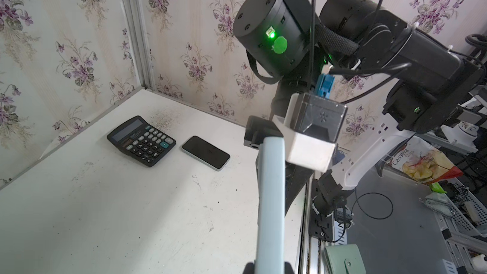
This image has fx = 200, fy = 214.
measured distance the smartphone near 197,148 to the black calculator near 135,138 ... 17.7 cm
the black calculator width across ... 15.2 cm
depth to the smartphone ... 66.2 cm
